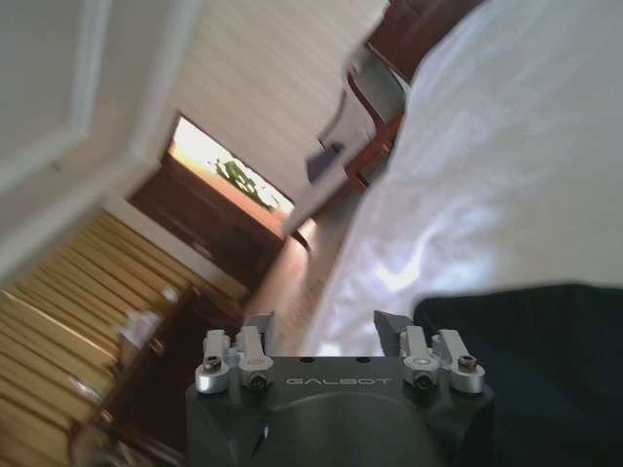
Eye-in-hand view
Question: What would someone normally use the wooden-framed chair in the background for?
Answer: Sitting on

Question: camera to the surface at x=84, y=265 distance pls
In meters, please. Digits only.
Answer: 4.05

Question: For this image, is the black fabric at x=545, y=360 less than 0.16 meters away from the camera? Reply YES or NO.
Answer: NO

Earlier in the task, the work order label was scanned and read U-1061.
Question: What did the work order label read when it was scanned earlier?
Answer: U-1061

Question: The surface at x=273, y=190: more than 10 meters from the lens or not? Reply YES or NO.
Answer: NO

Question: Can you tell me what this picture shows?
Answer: A tilted, blurry view of a room from behind a dark gripper, with a large white-covered surface, a dark piece of fabric on it, a wooden-framed chair and a bright opening in the background.

